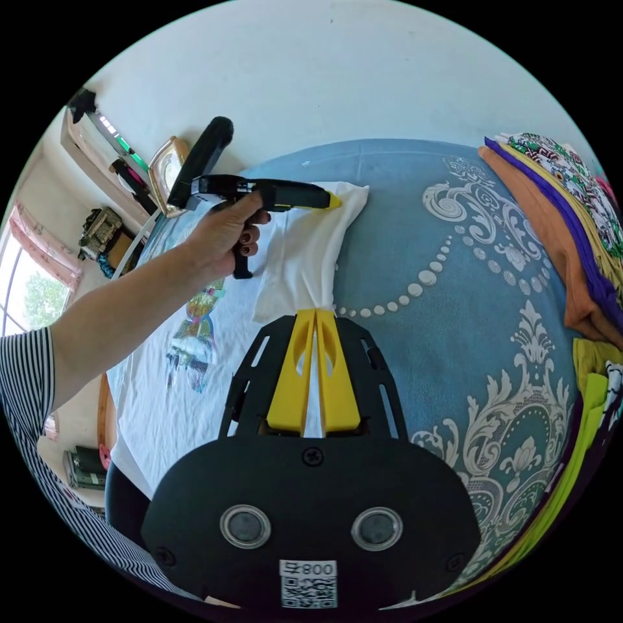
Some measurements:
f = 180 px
Comparing how far the point at 440,252 and the point at 437,342 are from the camera, the farther is the point at 440,252.
The distance between the lens and the point at 424,280 is 19.1 cm.
Seen from the camera, the point at 429,238 lies at a depth of 20.9 cm.
From the viewpoint of this photo, the point at 394,332 is 18.2 cm away.
Relative to the camera, the point at 352,270 sits at a depth of 23.2 cm.
The point at 352,270 and the point at 394,332 sit about 9.9 cm from each other.
